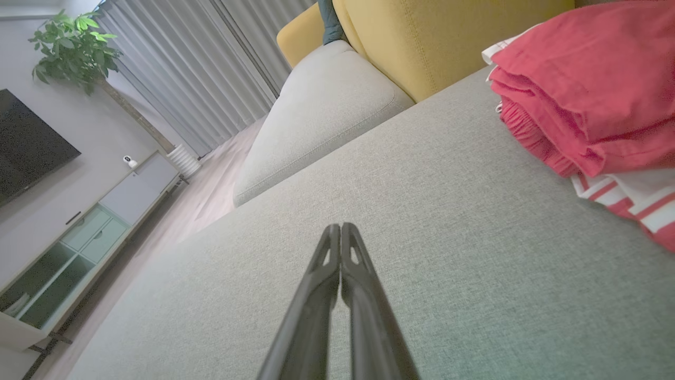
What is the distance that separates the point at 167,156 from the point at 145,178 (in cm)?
51.9

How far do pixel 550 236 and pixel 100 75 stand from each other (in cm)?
403.6

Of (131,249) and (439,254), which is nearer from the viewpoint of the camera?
(439,254)

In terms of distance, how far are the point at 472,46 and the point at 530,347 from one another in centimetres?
52.1

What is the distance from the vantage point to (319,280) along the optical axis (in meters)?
0.077

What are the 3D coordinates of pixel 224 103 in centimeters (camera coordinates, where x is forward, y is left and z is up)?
(365.4, 160.5, 153.0)

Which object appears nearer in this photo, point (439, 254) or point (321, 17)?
point (439, 254)

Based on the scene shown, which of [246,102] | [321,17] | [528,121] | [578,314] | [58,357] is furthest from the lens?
[246,102]

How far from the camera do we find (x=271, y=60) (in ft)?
11.084

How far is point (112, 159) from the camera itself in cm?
273.3

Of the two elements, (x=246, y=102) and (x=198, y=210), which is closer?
(x=198, y=210)

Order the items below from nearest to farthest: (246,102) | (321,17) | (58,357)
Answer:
1. (58,357)
2. (321,17)
3. (246,102)

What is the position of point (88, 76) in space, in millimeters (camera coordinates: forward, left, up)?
(2647, 2675, 1441)

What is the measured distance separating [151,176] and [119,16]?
83.36 inches

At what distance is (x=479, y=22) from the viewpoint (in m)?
0.443

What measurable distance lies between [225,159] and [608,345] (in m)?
3.194

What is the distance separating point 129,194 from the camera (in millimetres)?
2361

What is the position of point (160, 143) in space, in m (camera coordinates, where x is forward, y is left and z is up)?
(3.190, 2.213, 0.845)

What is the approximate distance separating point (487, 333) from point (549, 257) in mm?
61

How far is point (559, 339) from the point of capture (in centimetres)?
13.2

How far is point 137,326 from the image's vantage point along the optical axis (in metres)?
0.381

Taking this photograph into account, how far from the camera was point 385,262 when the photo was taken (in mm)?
216

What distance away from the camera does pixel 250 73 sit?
3.427 m
